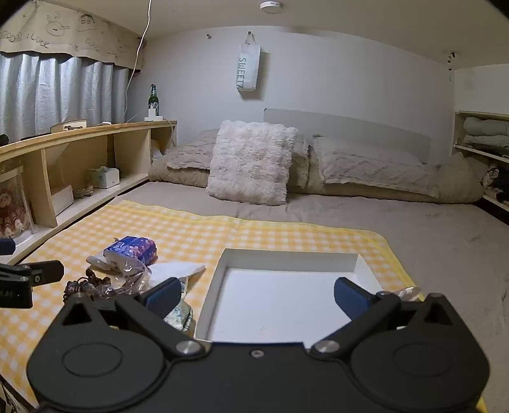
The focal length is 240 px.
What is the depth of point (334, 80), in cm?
120.1
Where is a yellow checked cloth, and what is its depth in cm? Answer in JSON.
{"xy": [183, 235], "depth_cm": 67.1}
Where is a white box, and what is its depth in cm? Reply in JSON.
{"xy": [103, 177], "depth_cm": 87.6}
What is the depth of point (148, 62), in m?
1.20
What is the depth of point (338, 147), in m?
1.16
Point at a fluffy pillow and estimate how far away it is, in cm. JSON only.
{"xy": [251, 155], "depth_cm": 94.8}
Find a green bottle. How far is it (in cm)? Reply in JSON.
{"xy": [152, 101], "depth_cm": 125.6}
